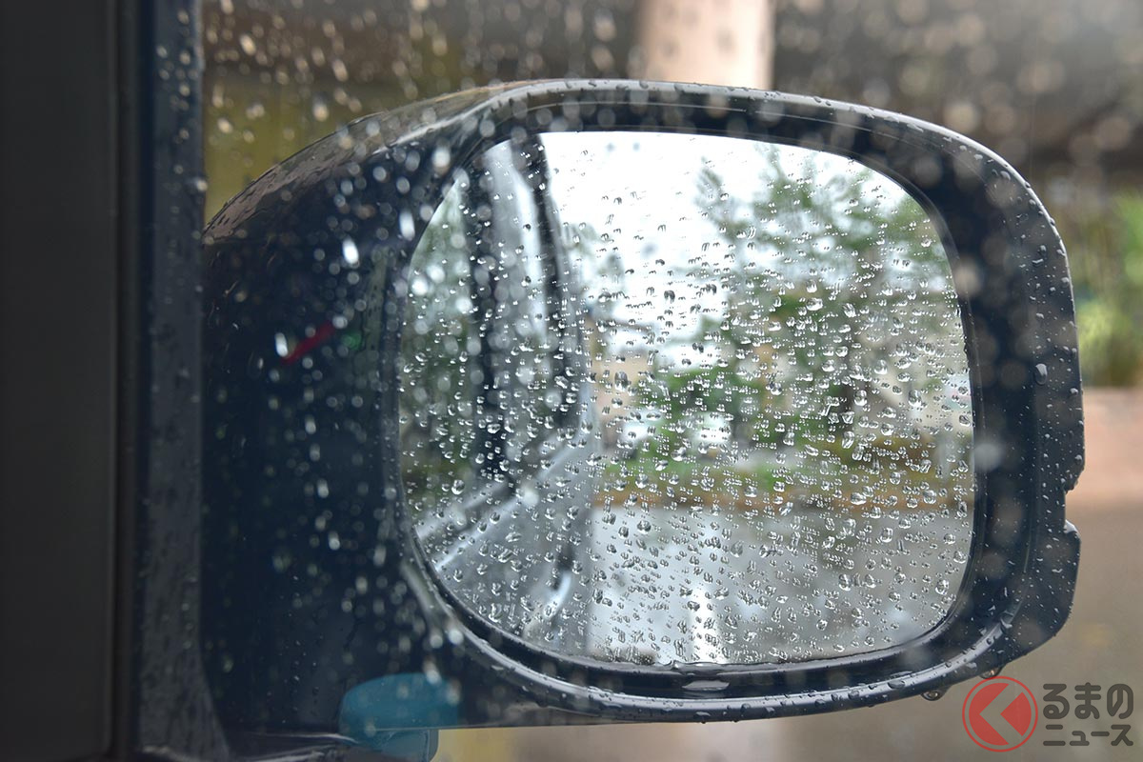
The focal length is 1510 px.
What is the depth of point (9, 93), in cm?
29.7
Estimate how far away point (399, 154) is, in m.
0.34
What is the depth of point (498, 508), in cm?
43.2
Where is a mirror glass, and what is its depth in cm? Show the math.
Location: (687, 401)
Opposite edges: (404, 287), (971, 520)
Apparent span = sqrt((971 - 404)^2 + (520 - 287)^2) = 613 px
Real span ≈ 18.0 cm
Distance = focal length * real span / apparent span = 1510 * 18.0 / 613 = 44.3 cm
